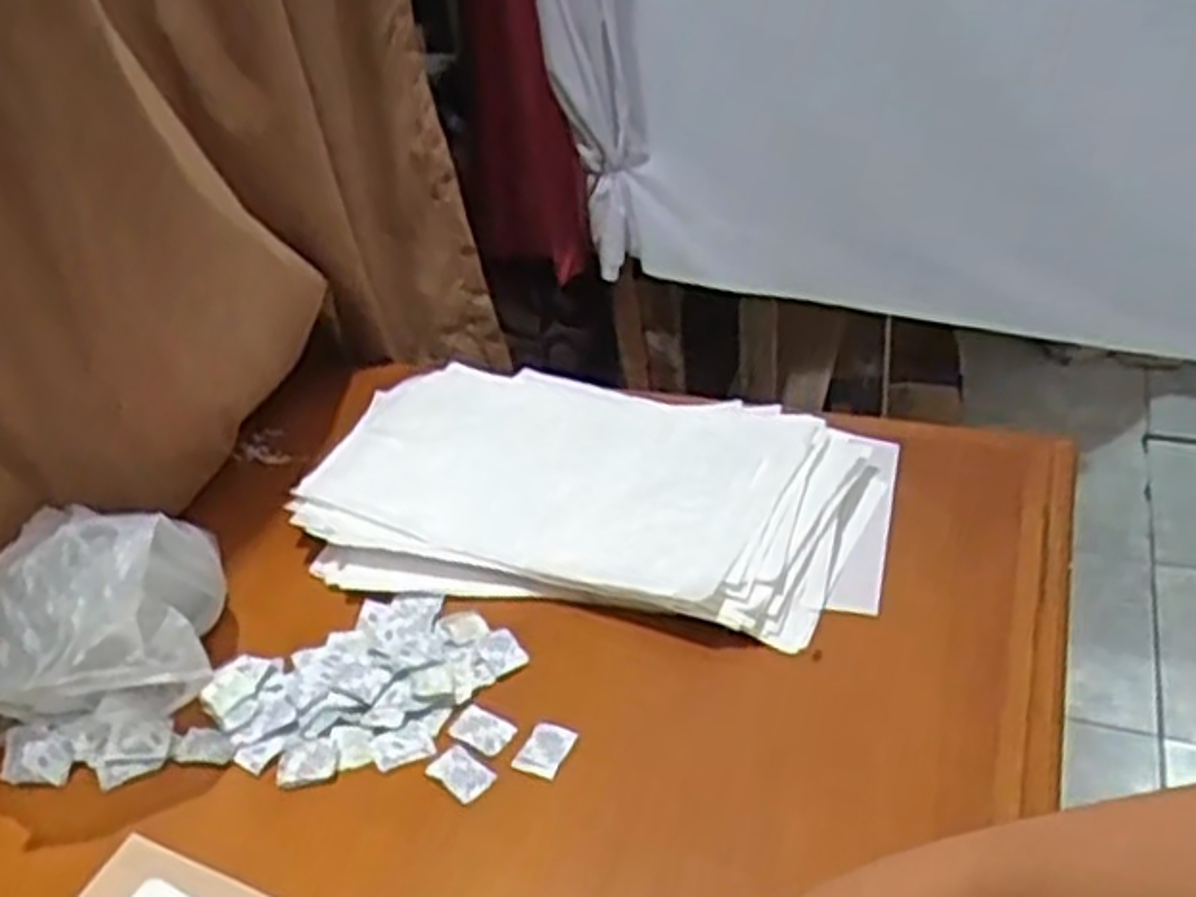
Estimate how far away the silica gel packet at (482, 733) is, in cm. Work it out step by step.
Edge pixels: (456, 717), (507, 745)
Real size ~ 3.9 cm
Apparent size = sqrt((507 - 456)**2 + (745 - 717)**2) = 58 px
Focal length ~ 1170 px
Depth = focal length * real size / apparent size = 1170 * 3.9 / 58 = 78.7 cm
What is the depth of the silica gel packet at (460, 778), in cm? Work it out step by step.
Edge pixels: (439, 755), (484, 793)
Real size ~ 3.8 cm
Apparent size = sqrt((484 - 439)**2 + (793 - 755)**2) = 59 px
Depth = focal length * real size / apparent size = 1170 * 3.8 / 59 = 75.4 cm
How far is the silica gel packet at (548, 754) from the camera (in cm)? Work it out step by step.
Edge pixels: (559, 725), (528, 774)
Real size ~ 3.8 cm
Apparent size = sqrt((559 - 528)**2 + (774 - 725)**2) = 58 px
Depth = focal length * real size / apparent size = 1170 * 3.8 / 58 = 76.7 cm
